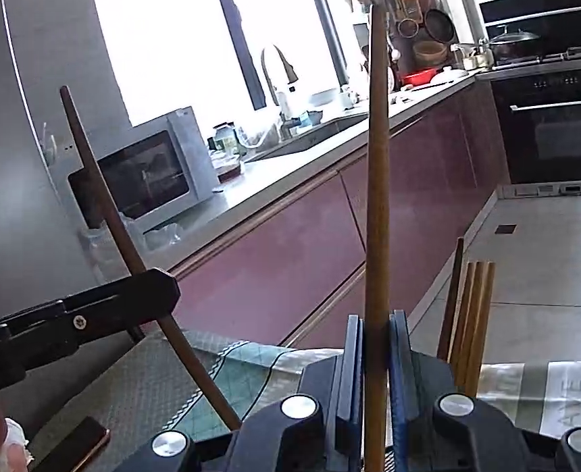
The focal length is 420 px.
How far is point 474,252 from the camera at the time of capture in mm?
1856

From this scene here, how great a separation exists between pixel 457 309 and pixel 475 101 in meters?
2.18

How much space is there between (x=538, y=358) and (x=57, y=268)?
4.374 feet

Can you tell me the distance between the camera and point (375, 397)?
0.10 meters

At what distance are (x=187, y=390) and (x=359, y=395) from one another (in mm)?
461

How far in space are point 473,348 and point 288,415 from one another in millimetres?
135

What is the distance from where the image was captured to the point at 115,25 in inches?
51.52

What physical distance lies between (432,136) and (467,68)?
3.096 ft

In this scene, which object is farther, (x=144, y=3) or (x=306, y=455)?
(x=144, y=3)

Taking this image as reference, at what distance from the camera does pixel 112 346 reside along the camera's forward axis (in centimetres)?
63.1

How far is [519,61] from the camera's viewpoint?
1.88 metres

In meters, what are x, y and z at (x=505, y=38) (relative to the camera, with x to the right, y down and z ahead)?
(1.163, -1.126, 1.905)

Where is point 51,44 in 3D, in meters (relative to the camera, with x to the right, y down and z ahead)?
(-0.789, -0.582, 1.057)

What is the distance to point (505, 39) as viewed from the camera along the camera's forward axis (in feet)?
6.21

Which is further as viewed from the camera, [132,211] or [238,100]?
[238,100]

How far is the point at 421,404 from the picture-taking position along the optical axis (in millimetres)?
80

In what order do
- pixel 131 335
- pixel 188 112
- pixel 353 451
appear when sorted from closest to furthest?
pixel 353 451
pixel 131 335
pixel 188 112

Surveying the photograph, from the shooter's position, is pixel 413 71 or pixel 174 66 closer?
pixel 174 66

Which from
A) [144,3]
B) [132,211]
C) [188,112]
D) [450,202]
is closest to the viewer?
[132,211]

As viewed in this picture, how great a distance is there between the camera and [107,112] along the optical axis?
123.4 centimetres

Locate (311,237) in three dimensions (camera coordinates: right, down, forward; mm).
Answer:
(57, 4, 1109)

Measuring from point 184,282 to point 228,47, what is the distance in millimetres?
1283

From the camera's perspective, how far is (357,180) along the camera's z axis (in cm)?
125.7
